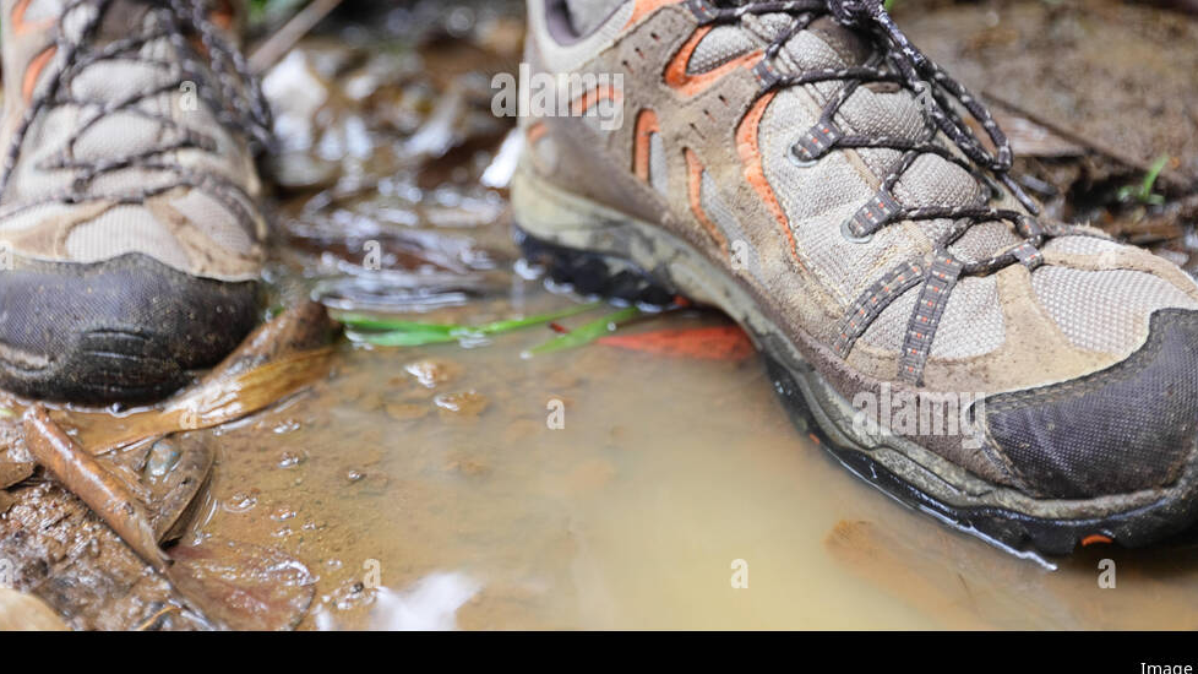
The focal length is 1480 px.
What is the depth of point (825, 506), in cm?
46.2
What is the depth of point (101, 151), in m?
0.56
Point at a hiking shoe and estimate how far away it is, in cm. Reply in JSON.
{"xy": [876, 230], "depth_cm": 48.1}
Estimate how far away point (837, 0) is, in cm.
51.4
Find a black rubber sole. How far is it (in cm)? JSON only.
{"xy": [909, 495], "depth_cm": 45.9}
